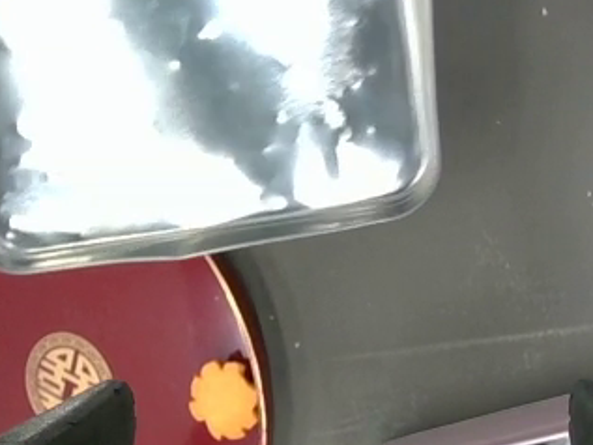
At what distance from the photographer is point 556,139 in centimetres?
33.0

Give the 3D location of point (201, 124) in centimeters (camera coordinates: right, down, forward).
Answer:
(-3.2, -3.3, 25.7)

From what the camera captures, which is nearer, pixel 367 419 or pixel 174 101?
pixel 174 101

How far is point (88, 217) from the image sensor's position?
273 mm

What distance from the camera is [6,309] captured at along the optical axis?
482mm

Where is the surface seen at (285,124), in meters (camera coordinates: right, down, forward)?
(-0.003, -0.032, 0.250)

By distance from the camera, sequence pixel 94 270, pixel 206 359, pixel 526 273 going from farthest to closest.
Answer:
pixel 94 270 > pixel 206 359 > pixel 526 273

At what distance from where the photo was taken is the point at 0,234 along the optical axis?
0.926 ft

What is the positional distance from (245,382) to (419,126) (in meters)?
0.204

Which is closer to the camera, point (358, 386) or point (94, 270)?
point (358, 386)

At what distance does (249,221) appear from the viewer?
259 mm

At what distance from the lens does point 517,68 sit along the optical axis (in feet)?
1.102

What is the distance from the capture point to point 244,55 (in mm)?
249

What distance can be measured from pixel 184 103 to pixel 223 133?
16 mm

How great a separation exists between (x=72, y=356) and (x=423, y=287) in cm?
23.0

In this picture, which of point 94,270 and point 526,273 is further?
point 94,270

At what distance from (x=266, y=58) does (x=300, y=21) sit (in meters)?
0.016

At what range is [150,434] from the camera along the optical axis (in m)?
0.438

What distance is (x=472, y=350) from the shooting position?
352 millimetres

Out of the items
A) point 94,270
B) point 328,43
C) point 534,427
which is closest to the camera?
point 328,43

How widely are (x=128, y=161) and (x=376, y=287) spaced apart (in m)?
0.156

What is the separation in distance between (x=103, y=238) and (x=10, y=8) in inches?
3.21

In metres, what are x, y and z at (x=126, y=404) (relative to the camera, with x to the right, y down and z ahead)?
(-0.033, 0.036, 0.145)
